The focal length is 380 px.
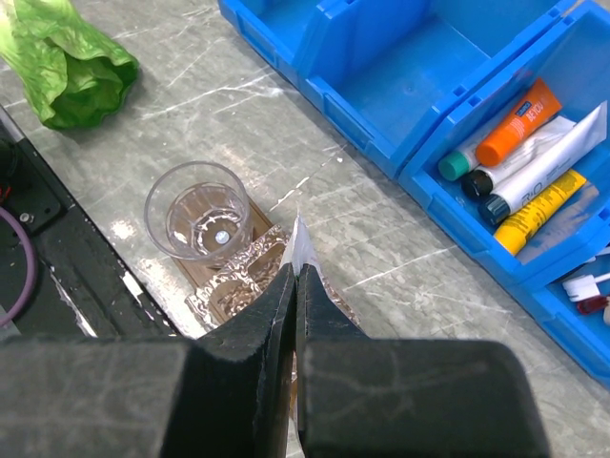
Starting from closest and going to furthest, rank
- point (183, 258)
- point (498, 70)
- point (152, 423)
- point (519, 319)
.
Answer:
point (152, 423) → point (183, 258) → point (498, 70) → point (519, 319)

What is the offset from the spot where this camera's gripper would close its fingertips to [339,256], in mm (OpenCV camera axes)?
(35, 13, 256)

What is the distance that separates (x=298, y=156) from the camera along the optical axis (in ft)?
1.440

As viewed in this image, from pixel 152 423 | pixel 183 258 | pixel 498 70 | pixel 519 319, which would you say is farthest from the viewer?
pixel 519 319

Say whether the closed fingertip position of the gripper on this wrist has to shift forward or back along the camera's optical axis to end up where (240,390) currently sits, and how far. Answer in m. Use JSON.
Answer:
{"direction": "back", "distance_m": 0.099}

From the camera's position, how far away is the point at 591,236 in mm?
293

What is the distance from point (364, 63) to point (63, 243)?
0.409m

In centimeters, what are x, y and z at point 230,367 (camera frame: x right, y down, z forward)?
(-1.0, 1.7, 4.4)

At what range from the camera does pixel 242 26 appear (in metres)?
0.448

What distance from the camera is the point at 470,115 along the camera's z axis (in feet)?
1.125

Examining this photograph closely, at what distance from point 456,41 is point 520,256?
0.948 feet

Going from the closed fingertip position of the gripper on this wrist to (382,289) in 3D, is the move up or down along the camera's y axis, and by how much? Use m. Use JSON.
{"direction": "down", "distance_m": 0.047}

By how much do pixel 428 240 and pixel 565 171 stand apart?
176 mm

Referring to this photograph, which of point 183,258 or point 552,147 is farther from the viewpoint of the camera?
point 552,147

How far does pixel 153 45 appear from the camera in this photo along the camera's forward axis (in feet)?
1.597

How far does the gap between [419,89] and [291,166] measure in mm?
188

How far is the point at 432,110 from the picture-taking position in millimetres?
329

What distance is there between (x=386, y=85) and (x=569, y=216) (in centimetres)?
25.1

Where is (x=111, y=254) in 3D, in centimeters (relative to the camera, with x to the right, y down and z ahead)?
(-21.9, 3.0, 40.7)

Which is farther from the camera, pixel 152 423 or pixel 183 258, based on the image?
pixel 183 258

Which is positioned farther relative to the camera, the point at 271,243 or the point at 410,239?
the point at 410,239

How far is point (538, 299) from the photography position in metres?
0.335

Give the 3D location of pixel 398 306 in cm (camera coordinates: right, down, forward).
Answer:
(9.0, 8.3, 38.9)

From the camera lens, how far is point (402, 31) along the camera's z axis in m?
0.470

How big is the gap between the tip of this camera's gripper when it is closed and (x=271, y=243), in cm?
15.1

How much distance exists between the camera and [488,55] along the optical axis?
471mm

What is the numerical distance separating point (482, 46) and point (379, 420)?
0.544 m
